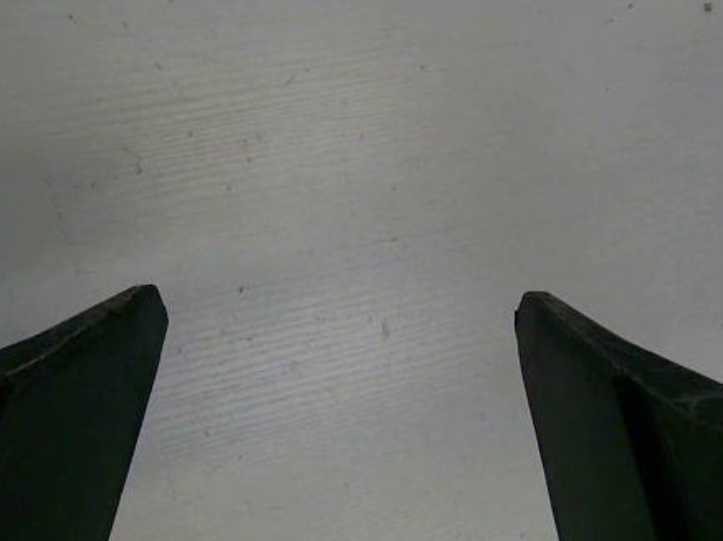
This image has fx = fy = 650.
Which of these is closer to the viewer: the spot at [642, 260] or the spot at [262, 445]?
Of the spot at [642, 260] and the spot at [262, 445], the one in front from the camera's view is the spot at [262, 445].
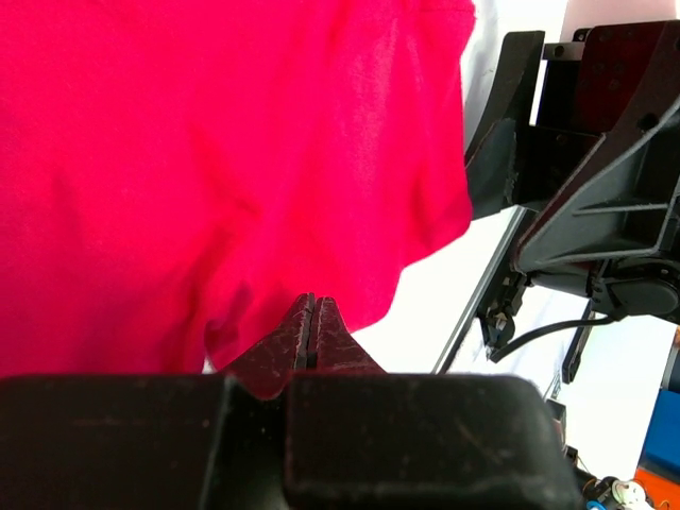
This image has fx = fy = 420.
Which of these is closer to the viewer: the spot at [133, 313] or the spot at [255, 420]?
Of the spot at [133, 313] and the spot at [255, 420], the one in front from the camera's view is the spot at [255, 420].
